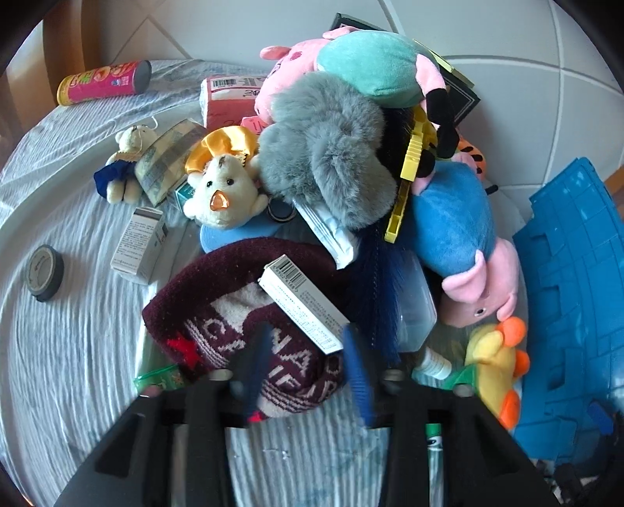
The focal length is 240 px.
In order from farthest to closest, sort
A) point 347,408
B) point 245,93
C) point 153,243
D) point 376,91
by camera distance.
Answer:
point 245,93, point 347,408, point 153,243, point 376,91

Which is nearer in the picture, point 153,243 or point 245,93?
point 153,243

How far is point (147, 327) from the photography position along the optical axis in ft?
0.493

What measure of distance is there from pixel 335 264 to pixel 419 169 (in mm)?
101

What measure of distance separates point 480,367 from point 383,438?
0.405 ft

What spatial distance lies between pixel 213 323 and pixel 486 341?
270mm

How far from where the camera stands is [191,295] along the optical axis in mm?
166

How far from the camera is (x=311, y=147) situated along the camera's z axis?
14.6cm

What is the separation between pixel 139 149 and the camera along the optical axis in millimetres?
194

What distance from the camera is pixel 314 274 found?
17.3cm

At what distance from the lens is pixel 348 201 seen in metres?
0.158

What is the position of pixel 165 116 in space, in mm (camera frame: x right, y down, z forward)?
(-193, -205, 236)

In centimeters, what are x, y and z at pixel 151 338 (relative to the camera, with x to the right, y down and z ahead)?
(-12.8, 5.8, 16.1)

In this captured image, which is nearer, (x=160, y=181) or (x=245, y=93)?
(x=160, y=181)

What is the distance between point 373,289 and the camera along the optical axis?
0.637 ft

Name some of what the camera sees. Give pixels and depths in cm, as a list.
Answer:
- white barcode box (304, 304): 14.8 cm
- maroon knit hat (234, 312): 17.2 cm

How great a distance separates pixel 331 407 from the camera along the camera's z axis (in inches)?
7.61

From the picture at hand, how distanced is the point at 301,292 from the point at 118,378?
178 millimetres
